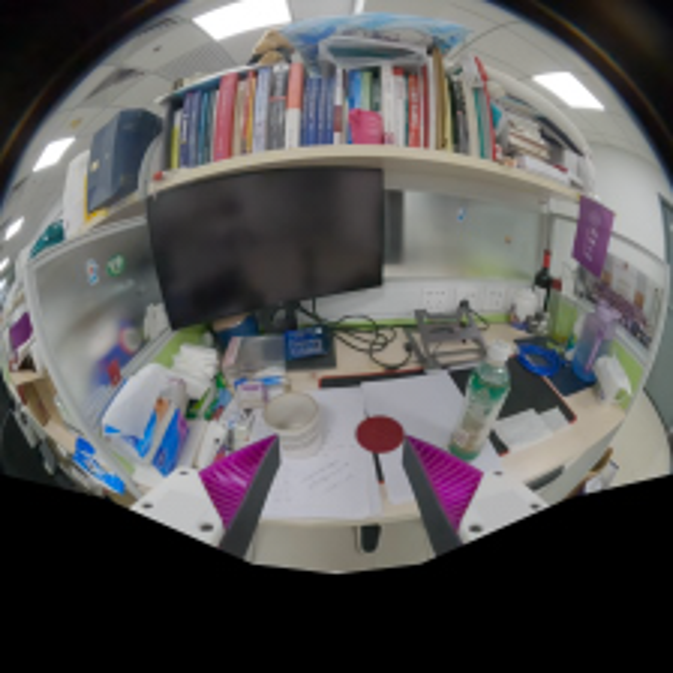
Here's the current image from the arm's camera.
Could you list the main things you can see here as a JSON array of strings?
["monitor", "books", "shelf", "plastic bottle", "rolls of tape", "dark red disc", "papers", "cables", "purple pennant", "gripper fingers"]
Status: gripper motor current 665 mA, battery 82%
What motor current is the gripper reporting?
665 mA
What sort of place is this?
A cluttered office cubicle
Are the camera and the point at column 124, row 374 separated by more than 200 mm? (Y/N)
Y.
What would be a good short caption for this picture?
Robot gripper at a cluttered office desk
